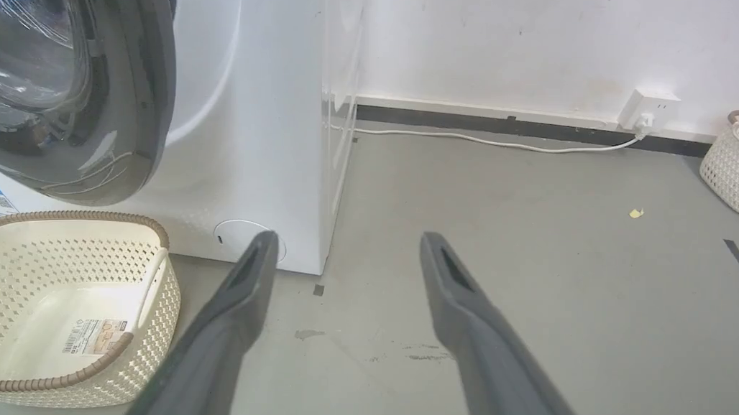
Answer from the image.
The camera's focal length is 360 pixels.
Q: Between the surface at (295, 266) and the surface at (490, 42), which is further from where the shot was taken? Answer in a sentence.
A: Between the surface at (490, 42) and the surface at (295, 266), the object deeper in the scene is the surface at (490, 42).
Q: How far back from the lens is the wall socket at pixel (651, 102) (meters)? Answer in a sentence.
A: The wall socket at pixel (651, 102) lies at roughly 0.854m from the camera.
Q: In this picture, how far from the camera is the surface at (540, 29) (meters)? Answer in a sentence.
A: In camera coordinates, the surface at (540, 29) has a depth of 0.782m.
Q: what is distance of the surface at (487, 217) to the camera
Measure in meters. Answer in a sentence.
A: The surface at (487, 217) is at a depth of 0.744m.
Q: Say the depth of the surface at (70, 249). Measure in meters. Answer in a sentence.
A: Judging by eye, the surface at (70, 249) is 0.492m from the camera.
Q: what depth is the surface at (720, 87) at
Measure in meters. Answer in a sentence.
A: Relative to the camera, the surface at (720, 87) sits at a depth of 0.842m.
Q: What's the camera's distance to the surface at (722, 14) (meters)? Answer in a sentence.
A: The surface at (722, 14) is at a depth of 0.741m.
